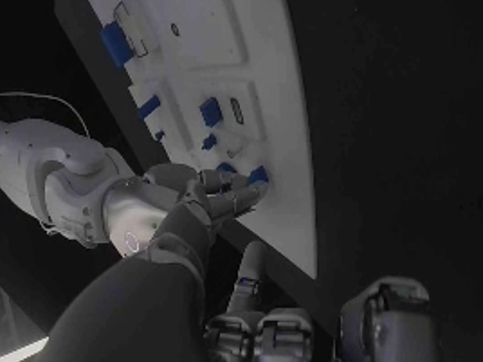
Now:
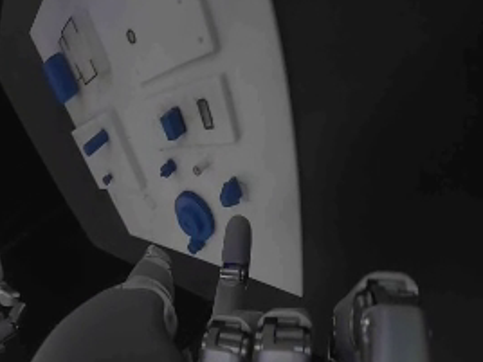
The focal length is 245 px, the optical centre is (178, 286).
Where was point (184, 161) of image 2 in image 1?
[222, 141]
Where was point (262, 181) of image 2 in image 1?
[283, 176]
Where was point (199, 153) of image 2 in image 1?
[233, 139]
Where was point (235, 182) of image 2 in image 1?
[262, 170]
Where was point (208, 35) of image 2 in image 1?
[236, 49]
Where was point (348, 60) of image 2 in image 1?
[358, 98]
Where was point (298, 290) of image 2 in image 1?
[312, 273]
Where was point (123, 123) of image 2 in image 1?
[173, 91]
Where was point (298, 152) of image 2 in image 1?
[313, 162]
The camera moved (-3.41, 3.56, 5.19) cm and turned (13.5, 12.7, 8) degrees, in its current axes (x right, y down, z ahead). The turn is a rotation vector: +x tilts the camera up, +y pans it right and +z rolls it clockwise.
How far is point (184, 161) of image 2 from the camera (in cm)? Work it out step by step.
Same point in image 1: (222, 141)
Lens distortion: too large to triangulate
Estimated depth ~ 26.6 cm
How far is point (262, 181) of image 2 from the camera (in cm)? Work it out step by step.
Same point in image 1: (283, 176)
Lens distortion: too large to triangulate
Estimated depth ~ 21.3 cm
